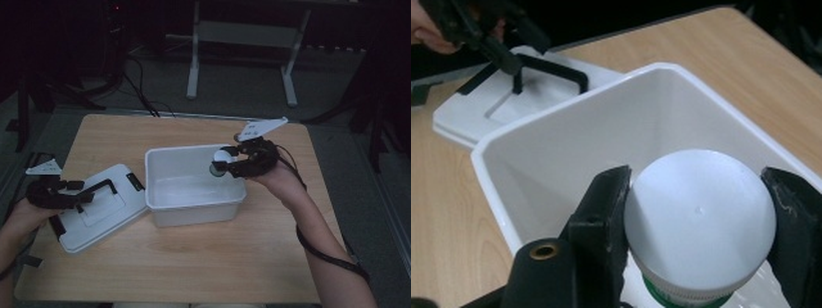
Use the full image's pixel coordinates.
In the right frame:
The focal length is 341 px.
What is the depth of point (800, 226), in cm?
7.7
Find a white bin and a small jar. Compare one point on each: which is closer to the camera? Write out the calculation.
White bin: pixel (526, 160), depth ≈ 27.1 cm
Small jar: pixel (699, 222), depth ≈ 8.8 cm
Depths: 8.8 < 27.1
Closer: small jar
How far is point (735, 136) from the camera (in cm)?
27.2
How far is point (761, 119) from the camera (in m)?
0.433
